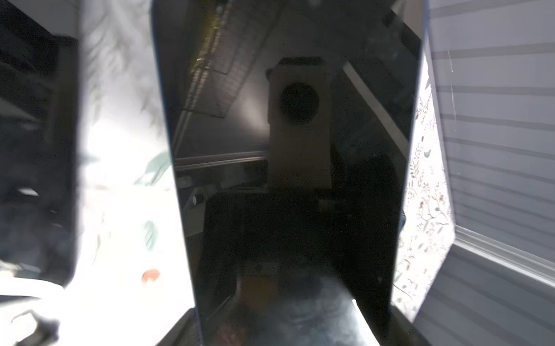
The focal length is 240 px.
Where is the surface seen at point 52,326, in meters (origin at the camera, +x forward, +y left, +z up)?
(0.132, 0.120, -0.077)

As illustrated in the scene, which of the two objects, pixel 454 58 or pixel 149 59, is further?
pixel 454 58

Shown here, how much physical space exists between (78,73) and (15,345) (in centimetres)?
13.1

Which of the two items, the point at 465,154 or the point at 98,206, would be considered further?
the point at 465,154

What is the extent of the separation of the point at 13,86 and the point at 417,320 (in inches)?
31.80

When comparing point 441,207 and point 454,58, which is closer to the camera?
point 454,58

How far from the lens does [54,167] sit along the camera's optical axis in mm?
112

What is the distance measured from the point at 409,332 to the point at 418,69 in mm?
75

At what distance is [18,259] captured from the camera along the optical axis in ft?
0.373

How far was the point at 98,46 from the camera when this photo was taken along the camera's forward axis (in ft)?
0.379

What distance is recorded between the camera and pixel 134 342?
0.530ft

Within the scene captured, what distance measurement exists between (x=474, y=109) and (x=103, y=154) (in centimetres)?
46.5

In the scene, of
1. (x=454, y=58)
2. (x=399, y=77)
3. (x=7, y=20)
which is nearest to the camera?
(x=399, y=77)

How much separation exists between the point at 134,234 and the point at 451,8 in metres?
0.389

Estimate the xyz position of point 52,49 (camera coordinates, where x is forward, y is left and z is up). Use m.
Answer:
(0.103, 0.090, 0.046)

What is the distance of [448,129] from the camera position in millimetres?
423

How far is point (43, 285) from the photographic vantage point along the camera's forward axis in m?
0.125

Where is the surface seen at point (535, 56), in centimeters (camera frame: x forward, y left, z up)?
(26.3, -29.4, 12.4)

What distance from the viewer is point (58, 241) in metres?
0.120

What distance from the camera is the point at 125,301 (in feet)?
0.497

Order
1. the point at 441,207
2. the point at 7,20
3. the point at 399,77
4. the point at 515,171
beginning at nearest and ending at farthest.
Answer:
the point at 399,77 < the point at 7,20 < the point at 515,171 < the point at 441,207

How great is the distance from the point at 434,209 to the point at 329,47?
19.87 inches

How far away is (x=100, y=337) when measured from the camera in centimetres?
14.8
